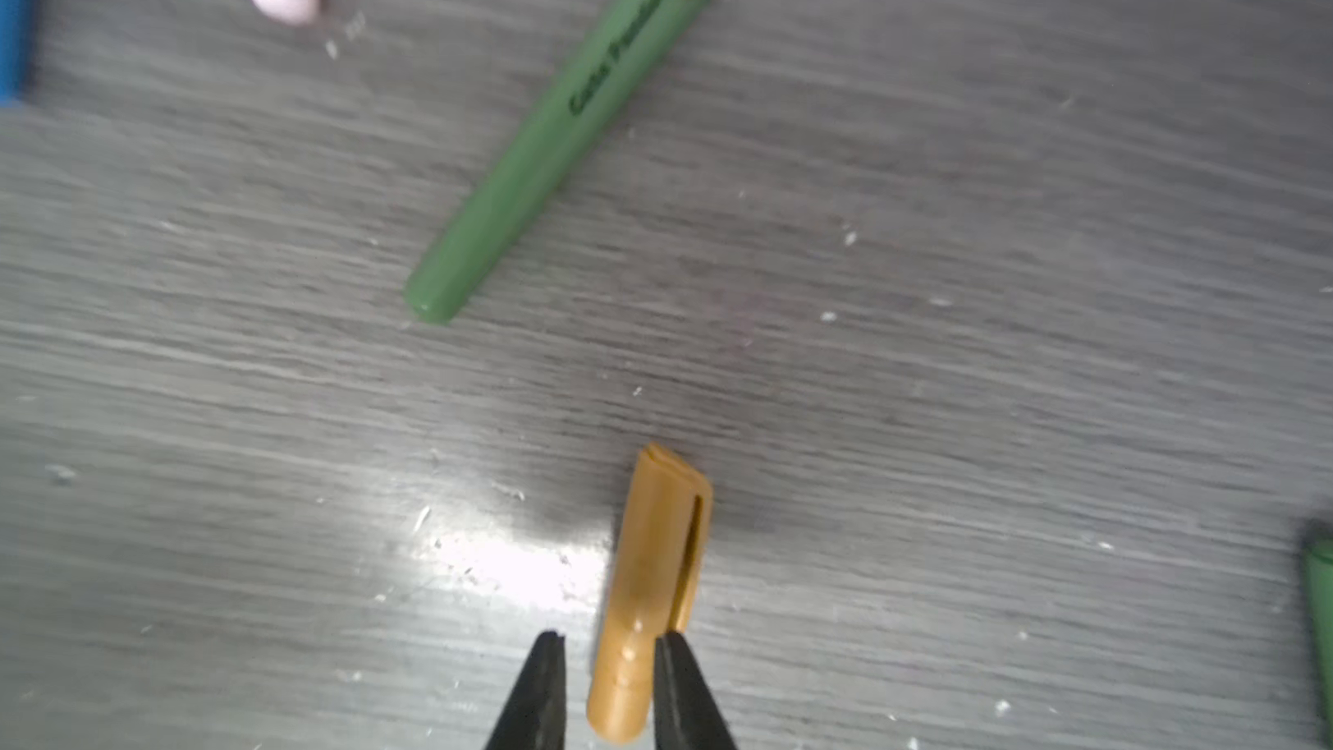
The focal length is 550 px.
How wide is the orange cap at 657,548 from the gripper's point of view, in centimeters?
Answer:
roughly 1.6 centimeters
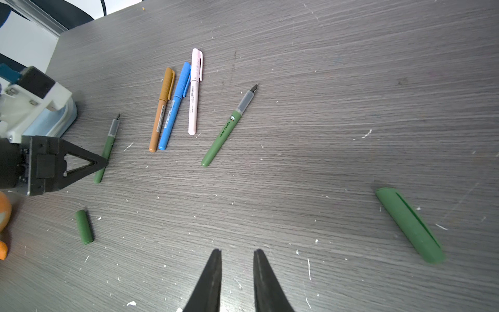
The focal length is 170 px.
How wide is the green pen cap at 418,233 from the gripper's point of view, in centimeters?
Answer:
roughly 2.0 centimeters
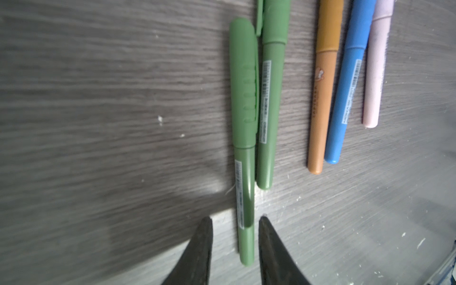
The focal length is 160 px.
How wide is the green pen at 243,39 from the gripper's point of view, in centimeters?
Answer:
roughly 1.3 centimeters
